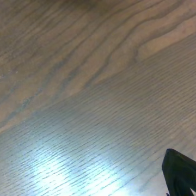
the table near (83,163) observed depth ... 25.5 cm
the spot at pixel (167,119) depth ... 26.4 cm
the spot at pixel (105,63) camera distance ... 23.7 cm
